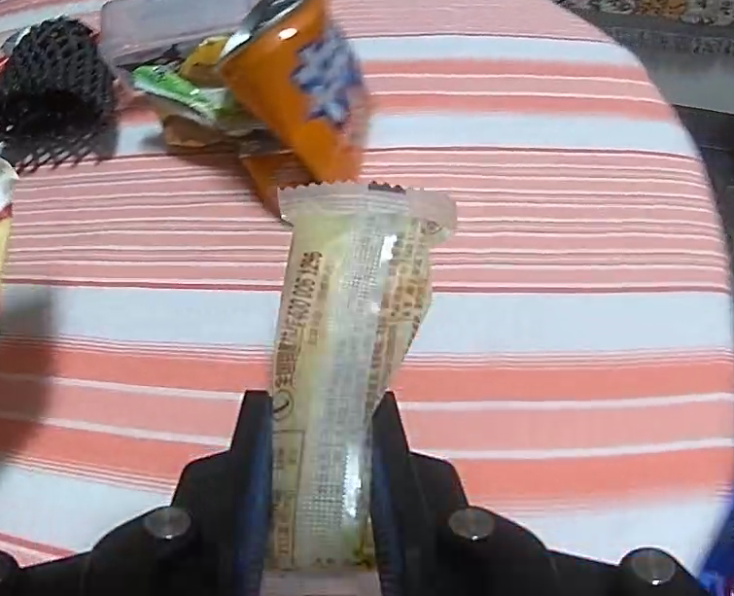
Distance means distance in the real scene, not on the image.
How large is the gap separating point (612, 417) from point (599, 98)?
187 millimetres

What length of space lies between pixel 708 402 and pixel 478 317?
9.1cm

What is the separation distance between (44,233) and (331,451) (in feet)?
0.69

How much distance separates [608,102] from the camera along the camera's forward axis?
292mm

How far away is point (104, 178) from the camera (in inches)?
10.65

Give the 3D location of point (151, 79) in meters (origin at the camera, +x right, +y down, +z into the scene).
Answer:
(-0.099, -0.100, 0.251)

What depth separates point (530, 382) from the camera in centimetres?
19.7

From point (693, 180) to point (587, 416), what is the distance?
0.14m

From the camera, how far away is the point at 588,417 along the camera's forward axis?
18.7 cm

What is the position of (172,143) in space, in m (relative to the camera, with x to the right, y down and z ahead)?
(-0.092, -0.073, 0.270)

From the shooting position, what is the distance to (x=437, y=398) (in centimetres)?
19.6

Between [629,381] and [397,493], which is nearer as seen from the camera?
[397,493]

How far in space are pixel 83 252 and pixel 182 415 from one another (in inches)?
3.84

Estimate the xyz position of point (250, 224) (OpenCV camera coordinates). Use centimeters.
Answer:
(-4.9, -3.1, 24.7)

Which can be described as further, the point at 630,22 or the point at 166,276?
the point at 630,22

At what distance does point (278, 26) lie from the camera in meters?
0.20

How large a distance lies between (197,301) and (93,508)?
88 mm

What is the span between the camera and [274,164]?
9.49 inches

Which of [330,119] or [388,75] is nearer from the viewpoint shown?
[330,119]

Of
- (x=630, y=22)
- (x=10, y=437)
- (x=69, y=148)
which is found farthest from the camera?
(x=630, y=22)

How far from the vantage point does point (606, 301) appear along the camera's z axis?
8.48 inches

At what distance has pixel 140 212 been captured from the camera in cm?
25.4

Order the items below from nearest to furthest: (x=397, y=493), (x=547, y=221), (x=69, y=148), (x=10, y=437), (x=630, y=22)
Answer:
1. (x=397, y=493)
2. (x=10, y=437)
3. (x=547, y=221)
4. (x=69, y=148)
5. (x=630, y=22)
